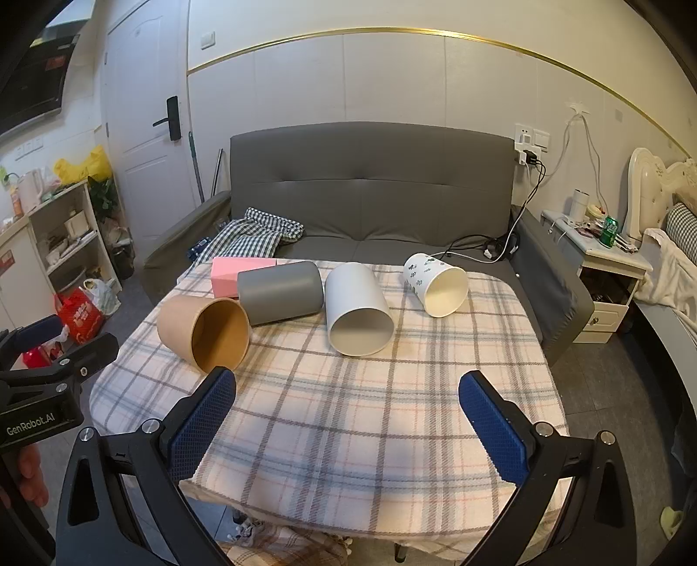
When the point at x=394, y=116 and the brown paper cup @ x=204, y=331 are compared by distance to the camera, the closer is the brown paper cup @ x=204, y=331.
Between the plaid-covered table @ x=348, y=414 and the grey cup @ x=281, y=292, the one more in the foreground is the plaid-covered table.
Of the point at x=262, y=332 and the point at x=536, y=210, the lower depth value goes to the point at x=262, y=332.
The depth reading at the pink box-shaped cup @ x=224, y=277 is 34.6 cm.
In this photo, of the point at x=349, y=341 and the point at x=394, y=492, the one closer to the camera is the point at x=394, y=492.
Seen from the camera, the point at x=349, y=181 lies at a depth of 92.9 cm.
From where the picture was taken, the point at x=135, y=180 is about 121.6 cm away.
